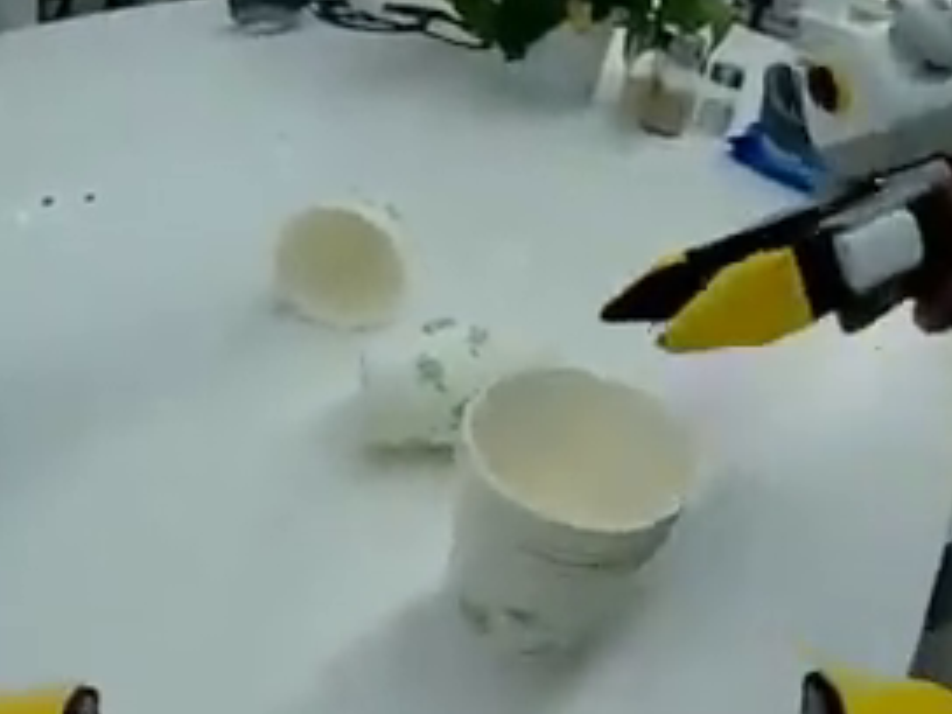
Q1. the white paper cup at [579, 467], width
I need it in m.
A1. 0.065

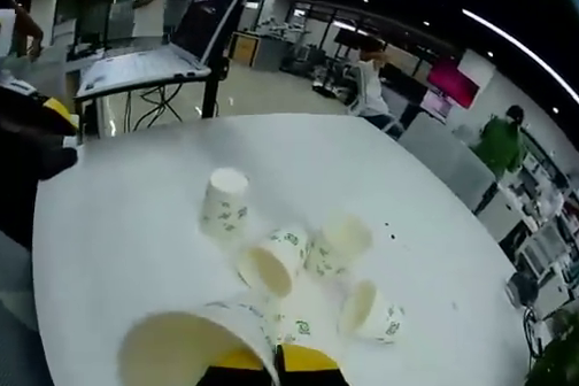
Q2. the cup at [268, 264], width
I need it in m.
A2. 0.062

